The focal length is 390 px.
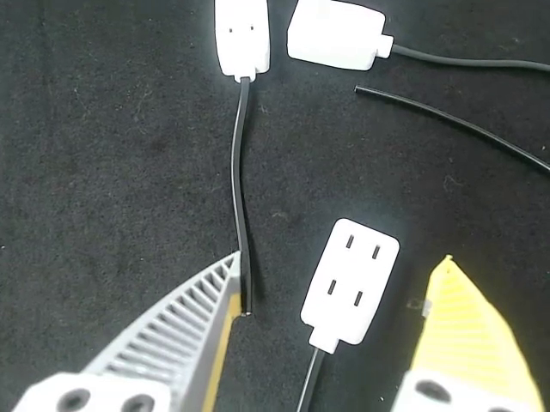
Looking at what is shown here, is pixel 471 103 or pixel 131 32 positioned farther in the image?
pixel 131 32

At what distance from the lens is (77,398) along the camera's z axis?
72 mm

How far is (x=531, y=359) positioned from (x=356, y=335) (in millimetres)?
79

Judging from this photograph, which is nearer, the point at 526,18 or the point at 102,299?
the point at 102,299

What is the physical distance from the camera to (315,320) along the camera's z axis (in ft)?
0.531

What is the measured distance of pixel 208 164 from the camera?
0.679 ft

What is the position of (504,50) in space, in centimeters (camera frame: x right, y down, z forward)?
(13.1, -8.3, 21.5)

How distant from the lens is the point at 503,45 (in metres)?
0.216

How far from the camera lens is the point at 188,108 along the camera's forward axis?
0.218 m

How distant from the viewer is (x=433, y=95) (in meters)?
0.210

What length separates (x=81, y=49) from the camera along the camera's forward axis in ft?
0.778

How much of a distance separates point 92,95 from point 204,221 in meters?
0.103

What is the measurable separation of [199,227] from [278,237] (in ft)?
0.132

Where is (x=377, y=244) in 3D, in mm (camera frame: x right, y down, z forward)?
(48, 19, 168)

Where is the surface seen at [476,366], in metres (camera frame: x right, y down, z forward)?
(0.048, 0.038, 0.089)

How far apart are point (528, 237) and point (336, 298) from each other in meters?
0.098

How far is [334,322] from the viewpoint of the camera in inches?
6.31

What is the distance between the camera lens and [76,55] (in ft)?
0.774

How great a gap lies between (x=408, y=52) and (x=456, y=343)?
16.8cm

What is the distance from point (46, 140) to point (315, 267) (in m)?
0.163

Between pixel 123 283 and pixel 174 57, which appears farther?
pixel 174 57
